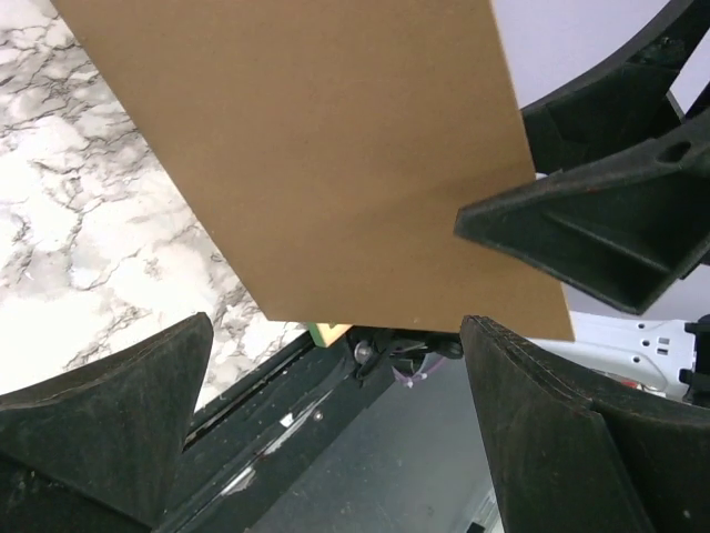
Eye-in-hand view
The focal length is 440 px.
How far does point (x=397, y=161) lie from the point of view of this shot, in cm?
~23.3 cm
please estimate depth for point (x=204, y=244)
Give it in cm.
~40.9 cm
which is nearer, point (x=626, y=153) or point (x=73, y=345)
point (x=626, y=153)
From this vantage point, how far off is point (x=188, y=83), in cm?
~27.7 cm
